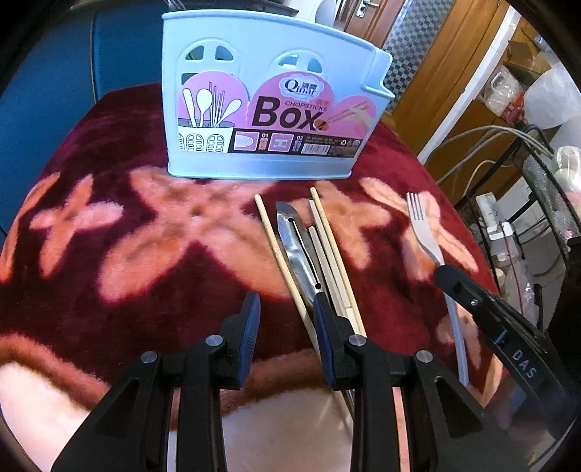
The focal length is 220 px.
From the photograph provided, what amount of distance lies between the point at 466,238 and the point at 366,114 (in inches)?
8.78

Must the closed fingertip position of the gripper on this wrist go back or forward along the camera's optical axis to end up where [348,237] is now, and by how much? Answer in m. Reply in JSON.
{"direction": "forward", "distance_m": 0.044}

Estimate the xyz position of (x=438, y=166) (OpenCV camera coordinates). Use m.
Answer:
(0.888, -0.450, 1.054)

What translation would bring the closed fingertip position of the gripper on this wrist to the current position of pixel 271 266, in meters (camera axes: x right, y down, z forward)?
(-0.012, -0.019, 0.012)

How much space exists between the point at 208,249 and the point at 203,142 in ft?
0.274

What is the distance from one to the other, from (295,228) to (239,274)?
0.055 m

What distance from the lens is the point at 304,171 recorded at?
0.204 m

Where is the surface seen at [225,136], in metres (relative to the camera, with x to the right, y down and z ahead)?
(-0.048, -0.080, 0.151)

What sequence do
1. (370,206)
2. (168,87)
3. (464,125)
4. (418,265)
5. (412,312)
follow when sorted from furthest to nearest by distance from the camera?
(464,125) → (370,206) → (418,265) → (412,312) → (168,87)

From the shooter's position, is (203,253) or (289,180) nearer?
(203,253)

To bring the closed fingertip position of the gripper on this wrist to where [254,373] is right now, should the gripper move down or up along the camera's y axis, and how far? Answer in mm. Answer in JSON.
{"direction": "down", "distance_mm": 36}

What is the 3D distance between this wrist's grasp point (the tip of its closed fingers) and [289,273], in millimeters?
17

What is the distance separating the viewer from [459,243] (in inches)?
8.77

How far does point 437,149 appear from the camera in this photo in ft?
3.637

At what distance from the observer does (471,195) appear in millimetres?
400

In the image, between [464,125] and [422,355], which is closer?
[422,355]

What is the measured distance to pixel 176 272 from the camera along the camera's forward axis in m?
0.122

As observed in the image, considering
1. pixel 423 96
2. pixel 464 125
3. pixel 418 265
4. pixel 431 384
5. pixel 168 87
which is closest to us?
pixel 431 384

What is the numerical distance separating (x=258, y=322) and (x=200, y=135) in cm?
13.7

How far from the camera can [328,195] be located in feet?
0.650

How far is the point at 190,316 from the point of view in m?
0.111

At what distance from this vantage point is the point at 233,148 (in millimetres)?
162

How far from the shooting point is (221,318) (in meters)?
0.116

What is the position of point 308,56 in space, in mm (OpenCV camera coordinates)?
(12, -119, 106)

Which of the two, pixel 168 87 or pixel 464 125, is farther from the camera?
pixel 464 125

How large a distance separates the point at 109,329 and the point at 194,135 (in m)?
0.145

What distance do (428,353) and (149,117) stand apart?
34.1cm
